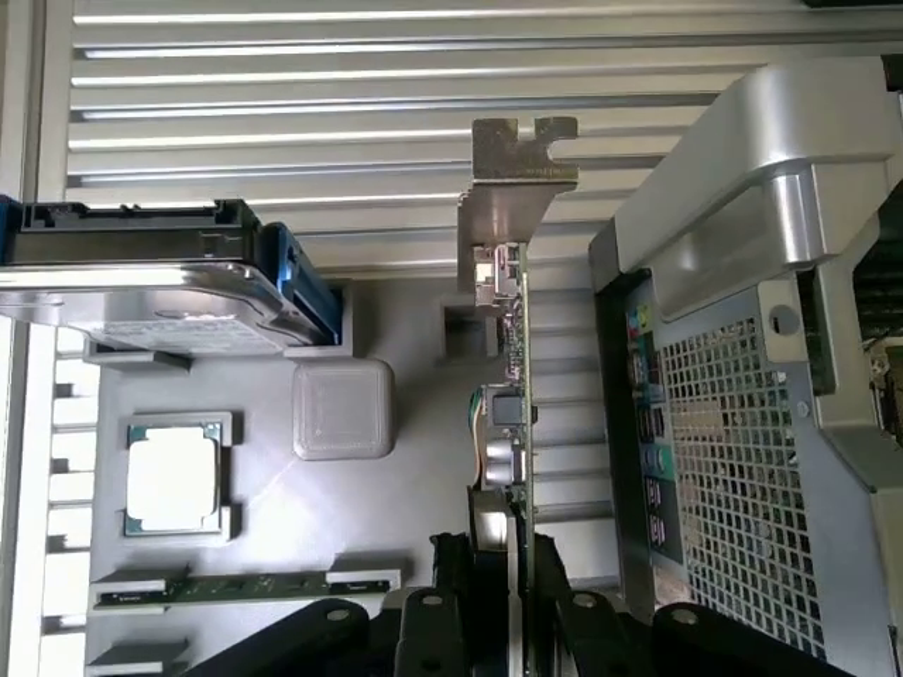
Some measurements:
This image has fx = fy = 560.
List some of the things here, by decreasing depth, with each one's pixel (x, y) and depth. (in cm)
1. CPU processor: [178, 483]; 27.5 cm
2. silver computer case: [769, 490]; 17.9 cm
3. silver hard drive: [217, 281]; 16.2 cm

